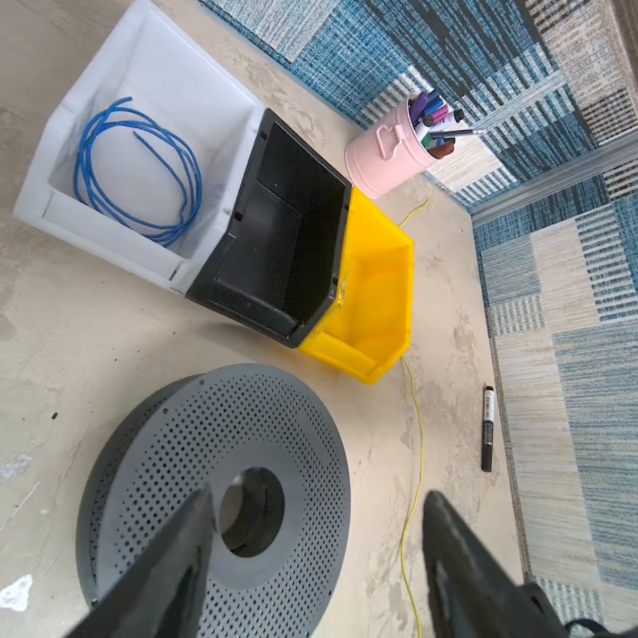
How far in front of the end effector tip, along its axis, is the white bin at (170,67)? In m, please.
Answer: About 0.298m.
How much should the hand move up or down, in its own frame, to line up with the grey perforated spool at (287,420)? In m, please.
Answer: 0.121m down.
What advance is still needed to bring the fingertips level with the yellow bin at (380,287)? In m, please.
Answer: About 0.381m.
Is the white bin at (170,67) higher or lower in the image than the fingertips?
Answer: Higher.
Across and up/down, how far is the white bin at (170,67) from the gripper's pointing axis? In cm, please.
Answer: 12.1cm to the left, 12.3cm up.
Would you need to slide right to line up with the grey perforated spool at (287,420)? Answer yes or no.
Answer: No.
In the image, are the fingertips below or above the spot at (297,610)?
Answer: Above.
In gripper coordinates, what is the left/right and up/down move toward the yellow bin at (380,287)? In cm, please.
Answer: 8.9cm to the right, 10.5cm down.
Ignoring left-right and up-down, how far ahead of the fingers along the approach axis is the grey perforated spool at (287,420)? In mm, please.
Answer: About 163mm.
